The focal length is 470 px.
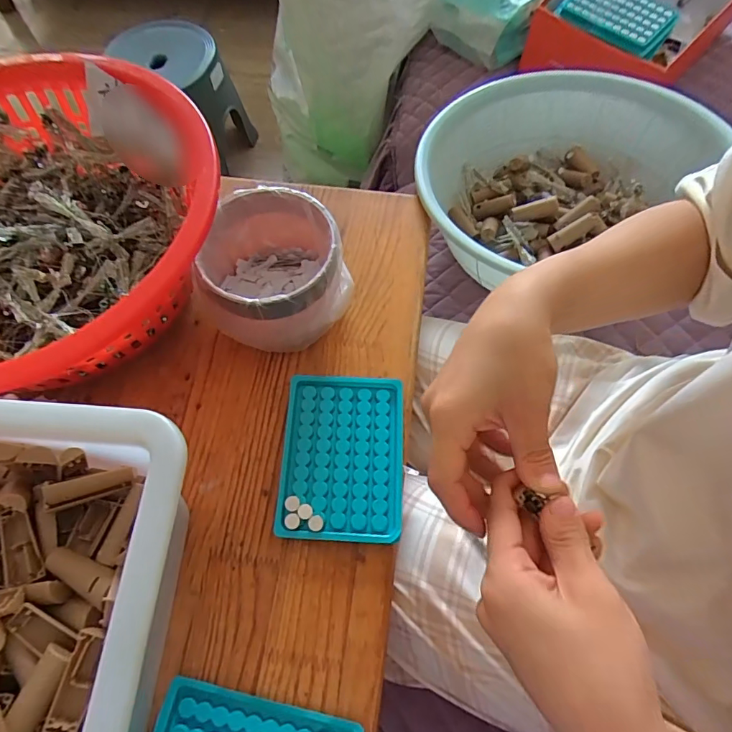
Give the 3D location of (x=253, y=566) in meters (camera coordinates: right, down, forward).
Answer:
(-0.085, 0.151, 0.342)

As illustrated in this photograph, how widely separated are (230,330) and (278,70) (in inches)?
32.60

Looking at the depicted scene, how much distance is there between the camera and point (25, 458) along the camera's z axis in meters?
0.272

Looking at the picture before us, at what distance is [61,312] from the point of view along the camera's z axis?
0.360 m

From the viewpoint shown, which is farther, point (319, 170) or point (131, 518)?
point (319, 170)

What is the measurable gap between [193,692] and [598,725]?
0.251 meters

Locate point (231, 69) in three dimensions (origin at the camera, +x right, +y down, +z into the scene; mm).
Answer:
(-419, -918, 1451)

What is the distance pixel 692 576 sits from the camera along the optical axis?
0.925 feet

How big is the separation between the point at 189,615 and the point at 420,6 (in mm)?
845

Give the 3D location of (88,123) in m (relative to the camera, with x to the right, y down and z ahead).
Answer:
(-0.268, -0.233, 0.444)

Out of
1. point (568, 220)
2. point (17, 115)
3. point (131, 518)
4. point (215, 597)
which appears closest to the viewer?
point (131, 518)

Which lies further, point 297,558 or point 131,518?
point 297,558

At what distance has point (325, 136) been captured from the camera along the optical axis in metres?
0.895

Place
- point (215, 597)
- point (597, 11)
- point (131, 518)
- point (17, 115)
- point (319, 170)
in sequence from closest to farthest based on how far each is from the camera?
point (131, 518) → point (215, 597) → point (17, 115) → point (597, 11) → point (319, 170)

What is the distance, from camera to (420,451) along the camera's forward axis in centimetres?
43.8

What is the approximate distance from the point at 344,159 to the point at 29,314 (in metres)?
0.763

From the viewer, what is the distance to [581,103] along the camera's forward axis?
0.576m

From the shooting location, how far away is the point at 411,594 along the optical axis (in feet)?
1.145

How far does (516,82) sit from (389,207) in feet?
0.784

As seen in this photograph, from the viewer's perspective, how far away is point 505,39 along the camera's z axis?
0.681 m

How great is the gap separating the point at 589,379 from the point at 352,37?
615mm

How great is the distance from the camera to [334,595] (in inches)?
13.18

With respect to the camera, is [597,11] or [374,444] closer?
[374,444]
